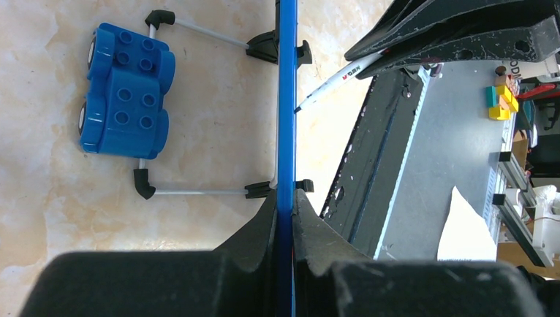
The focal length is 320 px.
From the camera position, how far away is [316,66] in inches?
15.52

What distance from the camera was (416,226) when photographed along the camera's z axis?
1.713 ft

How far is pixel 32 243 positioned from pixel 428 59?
29.0cm

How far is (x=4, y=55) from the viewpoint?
20.7 cm

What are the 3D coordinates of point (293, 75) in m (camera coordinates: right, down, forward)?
(0.005, -0.032, 0.120)

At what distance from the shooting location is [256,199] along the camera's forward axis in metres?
0.326

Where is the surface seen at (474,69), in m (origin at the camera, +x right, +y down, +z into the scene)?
(0.464, -0.211, 0.734)

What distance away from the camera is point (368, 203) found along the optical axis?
44.1 cm

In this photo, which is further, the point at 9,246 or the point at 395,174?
the point at 395,174

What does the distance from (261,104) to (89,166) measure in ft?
0.557

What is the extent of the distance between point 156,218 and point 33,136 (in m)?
0.103

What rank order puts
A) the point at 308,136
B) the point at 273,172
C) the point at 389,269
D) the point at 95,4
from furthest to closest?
the point at 308,136 > the point at 273,172 > the point at 95,4 > the point at 389,269

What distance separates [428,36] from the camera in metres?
0.202

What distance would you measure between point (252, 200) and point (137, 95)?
0.498 feet

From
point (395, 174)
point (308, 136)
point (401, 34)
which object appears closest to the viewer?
point (401, 34)

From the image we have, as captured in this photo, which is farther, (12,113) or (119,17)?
(119,17)

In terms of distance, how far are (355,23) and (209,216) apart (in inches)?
13.43

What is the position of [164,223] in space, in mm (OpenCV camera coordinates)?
(-96, 54, 267)

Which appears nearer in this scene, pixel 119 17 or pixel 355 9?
pixel 119 17

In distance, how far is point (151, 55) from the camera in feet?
0.794

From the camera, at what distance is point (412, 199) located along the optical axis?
0.520 meters

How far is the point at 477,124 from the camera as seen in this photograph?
722 millimetres

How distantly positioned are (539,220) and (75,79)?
1175mm
